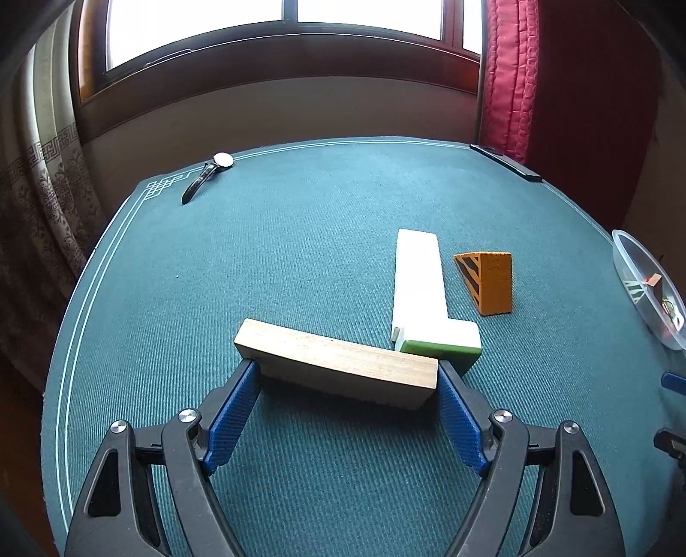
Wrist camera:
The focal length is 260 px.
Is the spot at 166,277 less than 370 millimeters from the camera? yes
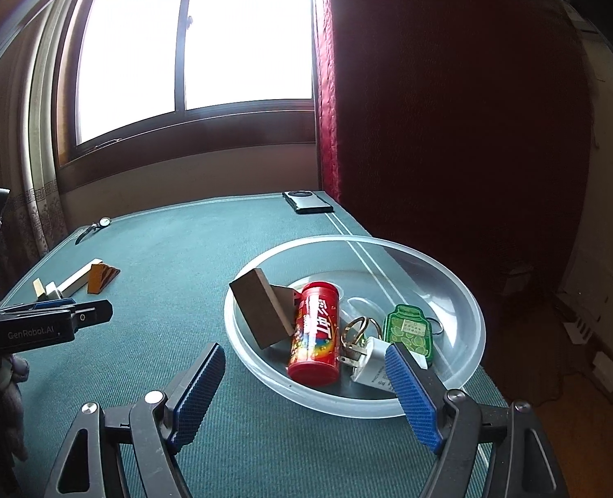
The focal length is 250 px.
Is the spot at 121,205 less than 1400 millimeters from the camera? yes
